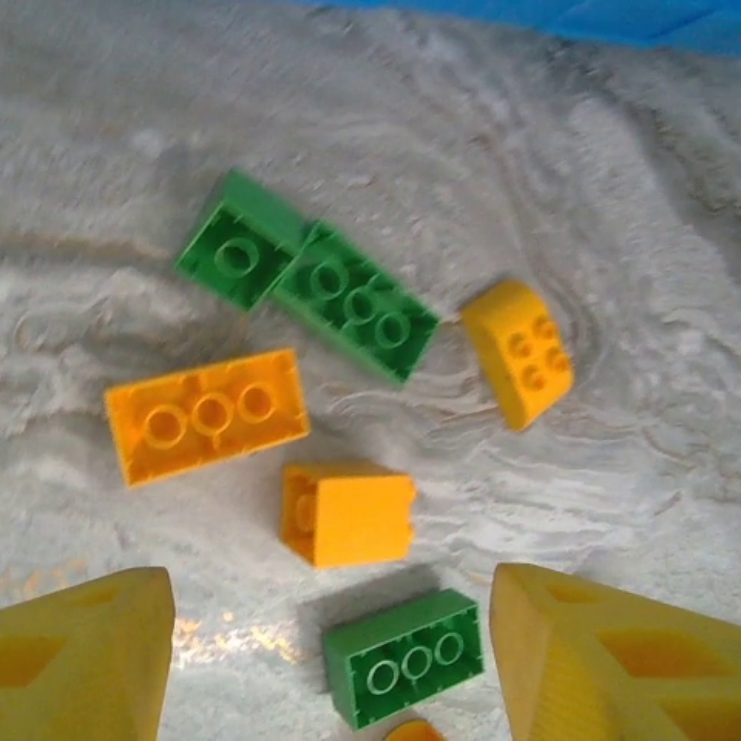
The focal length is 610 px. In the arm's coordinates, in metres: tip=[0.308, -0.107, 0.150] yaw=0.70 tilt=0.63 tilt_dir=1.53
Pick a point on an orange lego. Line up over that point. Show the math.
Orange lego: at (184, 420)
Going straight down, the gripper lands at: (176, 483)
Offset right in the image ≈ 0.003 m
Offset up in the image ≈ 0.020 m
Image right, in the arm's axes = (cos(yaw), sin(yaw)) = (cos(0.70), sin(0.70)) = (0.765, 0.644)
Image up, in the arm's axes = (-sin(yaw), cos(yaw)) = (-0.644, 0.765)
Move = offset right × image right + offset up × image up = 0.003 × (0.765, 0.644) + 0.020 × (-0.644, 0.765) = (-0.011, 0.017) m
Goal = tip + move = (0.308, -0.107) + (-0.011, 0.017) = (0.297, -0.090) m
Length of the move = √((-0.011)² + 0.017²) = 0.02025 m
Lined up already (within 0.02 m)? 0.02025 ≥ 0.02, so no
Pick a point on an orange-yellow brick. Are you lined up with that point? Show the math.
Orange-yellow brick: at (346, 510)
Going straight down, the gripper lands at: (176, 483)
Offset right in the image ≈ 0.058 m
Offset up in the image ≈ -0.012 m
Image right, in the arm's axes = (cos(yaw), sin(yaw)) = (cos(0.70), sin(0.70)) = (0.765, 0.644)
Image up, in the arm's axes = (-sin(yaw), cos(yaw)) = (-0.644, 0.765)
Move = offset right × image right + offset up × image up = 0.058 × (0.765, 0.644) + (-0.012) × (-0.644, 0.765) = (0.052, 0.028) m
Goal = tip + move = (0.308, -0.107) + (0.052, 0.028) = (0.360, -0.079) m
Length of the move = √(0.052² + 0.028²) = 0.059 m
Lined up (within 0.02 m)? 0.059 ≥ 0.02, so no
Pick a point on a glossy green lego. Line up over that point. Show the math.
Glossy green lego: at (332, 286)
Going straight down, the gripper lands at: (176, 483)
Offset right in the image ≈ 0.058 m
Offset up in the image ≈ 0.067 m
Image right, in the arm's axes = (cos(yaw), sin(yaw)) = (cos(0.70), sin(0.70)) = (0.765, 0.644)
Image up, in the arm's axes = (-sin(yaw), cos(yaw)) = (-0.644, 0.765)
Move = offset right × image right + offset up × image up = 0.058 × (0.765, 0.644) + 0.067 × (-0.644, 0.765) = (0.001, 0.089) m
Goal = tip + move = (0.308, -0.107) + (0.001, 0.089) = (0.309, -0.018) m
Length of the move = √(0.001² + 0.089²) = 0.089 m
Lined up already (within 0.02 m)? 0.089 ≥ 0.02, so no
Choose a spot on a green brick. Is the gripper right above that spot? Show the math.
Green brick: at (403, 655)
Going straight down, the gripper lands at: (176, 483)
Offset right in the image ≈ 0.090 m
Offset up in the image ≈ -0.076 m
Image right, in the arm's axes = (cos(yaw), sin(yaw)) = (cos(0.70), sin(0.70)) = (0.765, 0.644)
Image up, in the arm's axes = (-sin(yaw), cos(yaw)) = (-0.644, 0.765)
Move = offset right × image right + offset up × image up = 0.090 × (0.765, 0.644) + (-0.076) × (-0.644, 0.765) = (0.118, 0.000) m
Goal = tip + move = (0.308, -0.107) + (0.118, 0.000) = (0.426, -0.107) m
Length of the move = √(0.118² + 0.000²) = 0.118 m
Lined up (within 0.02 m)? 0.118 ≥ 0.02, so no
